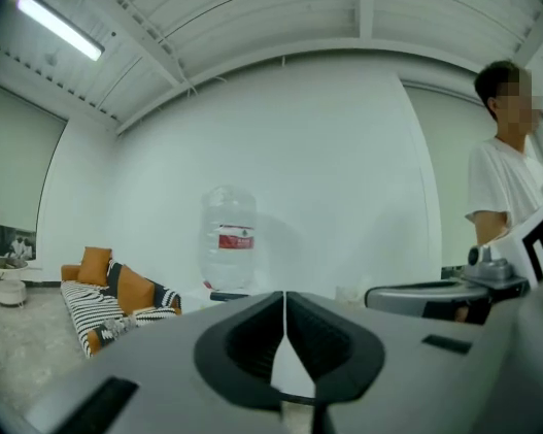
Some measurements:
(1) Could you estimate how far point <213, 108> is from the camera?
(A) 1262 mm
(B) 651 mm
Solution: A
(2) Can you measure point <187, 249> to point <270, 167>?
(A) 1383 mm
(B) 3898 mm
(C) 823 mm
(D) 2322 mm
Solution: C
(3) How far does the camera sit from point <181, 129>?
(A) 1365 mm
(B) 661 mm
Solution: A
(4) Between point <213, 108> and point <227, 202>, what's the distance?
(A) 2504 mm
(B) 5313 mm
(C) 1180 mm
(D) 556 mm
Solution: C
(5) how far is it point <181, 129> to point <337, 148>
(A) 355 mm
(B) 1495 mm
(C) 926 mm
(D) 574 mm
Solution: B
